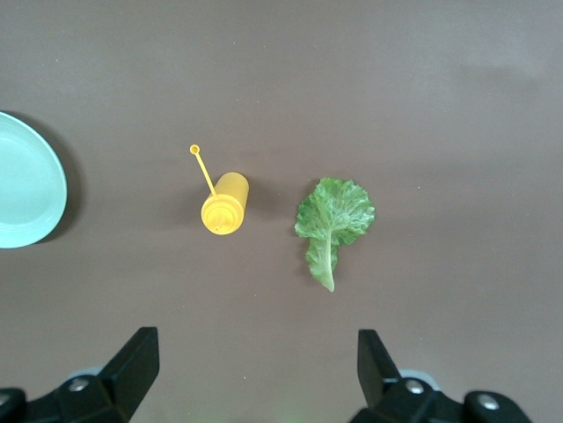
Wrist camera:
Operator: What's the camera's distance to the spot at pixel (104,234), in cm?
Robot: Its depth is about 52 cm.
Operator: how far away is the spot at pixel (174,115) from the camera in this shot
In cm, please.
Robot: Approximately 48 cm.
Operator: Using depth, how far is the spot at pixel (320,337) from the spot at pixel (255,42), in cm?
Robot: ~48 cm
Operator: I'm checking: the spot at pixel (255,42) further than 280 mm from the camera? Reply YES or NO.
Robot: YES
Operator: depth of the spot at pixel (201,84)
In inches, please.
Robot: About 18 in.
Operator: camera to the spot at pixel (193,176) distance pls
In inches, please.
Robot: Somewhere near 20 in.
